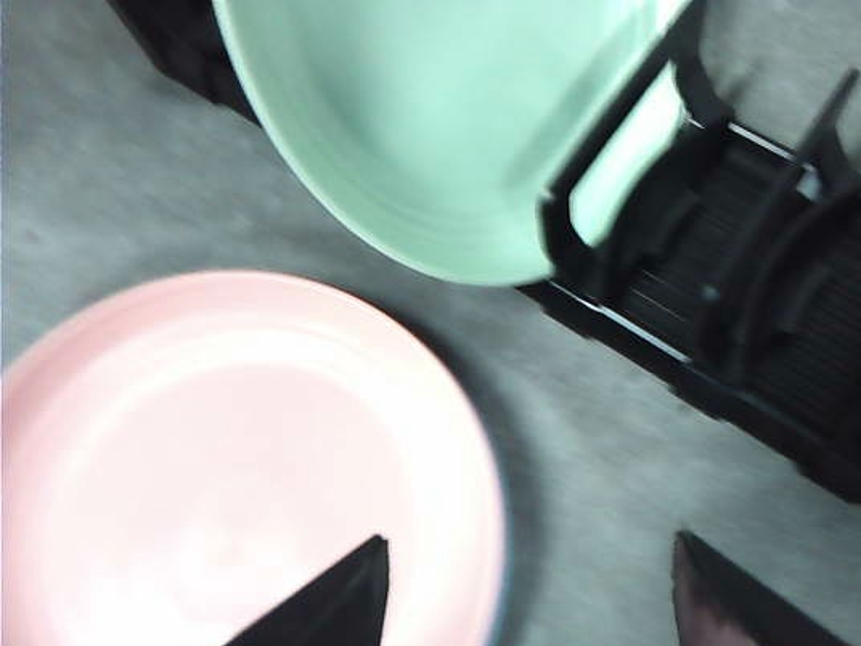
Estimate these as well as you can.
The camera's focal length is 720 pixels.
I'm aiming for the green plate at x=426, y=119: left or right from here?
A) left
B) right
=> A)
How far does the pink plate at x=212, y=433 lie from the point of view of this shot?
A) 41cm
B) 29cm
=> B)
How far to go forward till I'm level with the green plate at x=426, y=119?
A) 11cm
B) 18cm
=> B)
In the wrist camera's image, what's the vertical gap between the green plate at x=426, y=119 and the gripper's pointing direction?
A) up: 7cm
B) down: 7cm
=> A)
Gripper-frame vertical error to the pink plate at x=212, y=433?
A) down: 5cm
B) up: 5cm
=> A)
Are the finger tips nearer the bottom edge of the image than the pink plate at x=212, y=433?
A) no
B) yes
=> B)
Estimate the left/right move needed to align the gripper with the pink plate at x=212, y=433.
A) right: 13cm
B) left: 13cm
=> B)
